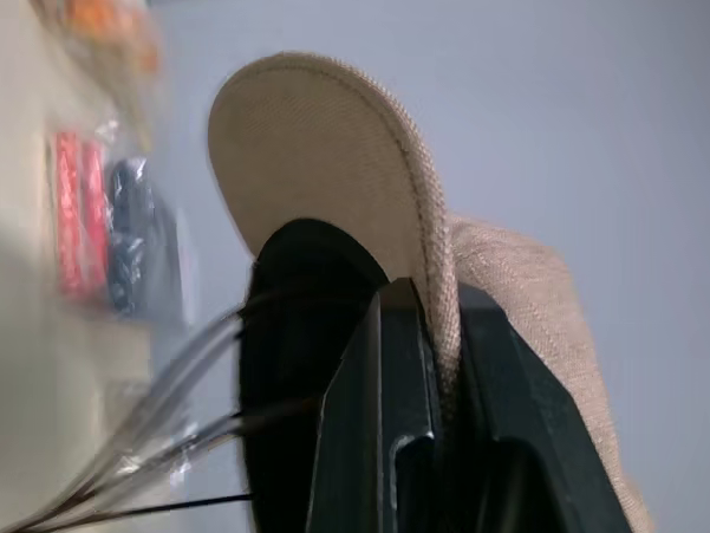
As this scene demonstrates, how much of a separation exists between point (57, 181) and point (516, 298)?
428mm

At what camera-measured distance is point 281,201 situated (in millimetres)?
154

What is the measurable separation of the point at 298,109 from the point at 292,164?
0.86 inches

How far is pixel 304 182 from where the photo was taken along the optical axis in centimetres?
13.5

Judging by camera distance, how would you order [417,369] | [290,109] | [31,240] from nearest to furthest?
[417,369] → [290,109] → [31,240]

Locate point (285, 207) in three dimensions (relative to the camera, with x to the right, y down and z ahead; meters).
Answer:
(-0.023, -0.020, 0.155)

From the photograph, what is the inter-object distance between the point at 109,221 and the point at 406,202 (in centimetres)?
44.8

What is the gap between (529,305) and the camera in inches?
4.43

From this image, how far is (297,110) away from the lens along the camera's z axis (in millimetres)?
116

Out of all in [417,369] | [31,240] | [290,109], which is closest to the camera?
[417,369]

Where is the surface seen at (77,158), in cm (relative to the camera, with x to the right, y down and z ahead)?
(-26.1, -10.1, 43.3)

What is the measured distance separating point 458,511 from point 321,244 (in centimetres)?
9.6

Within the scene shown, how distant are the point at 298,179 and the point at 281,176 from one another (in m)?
0.01

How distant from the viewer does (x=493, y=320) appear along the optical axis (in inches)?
2.80

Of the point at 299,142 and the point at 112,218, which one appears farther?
the point at 112,218

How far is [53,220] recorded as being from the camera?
0.39m

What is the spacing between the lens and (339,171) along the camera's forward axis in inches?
4.50

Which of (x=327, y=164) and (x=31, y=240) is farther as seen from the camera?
(x=31, y=240)

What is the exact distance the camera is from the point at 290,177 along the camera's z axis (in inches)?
5.50

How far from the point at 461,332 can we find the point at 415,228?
0.79 inches

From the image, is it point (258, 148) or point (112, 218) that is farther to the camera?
point (112, 218)

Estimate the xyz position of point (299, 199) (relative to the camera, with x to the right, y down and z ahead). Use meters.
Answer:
(-0.017, -0.021, 0.144)

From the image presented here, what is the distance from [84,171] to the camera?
43.6 centimetres
